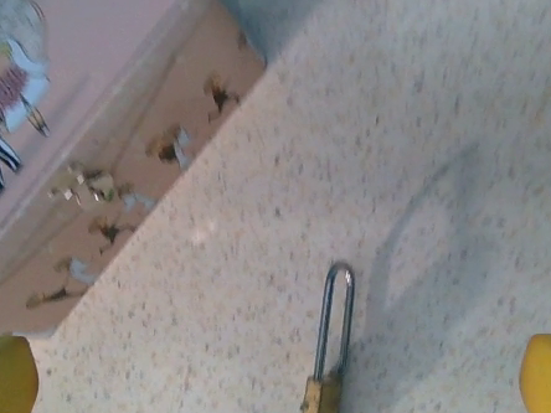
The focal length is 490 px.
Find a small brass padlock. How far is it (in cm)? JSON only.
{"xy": [324, 386], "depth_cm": 21.6}
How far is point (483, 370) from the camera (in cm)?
21.1
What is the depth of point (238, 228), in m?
0.280
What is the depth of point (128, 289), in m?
0.299
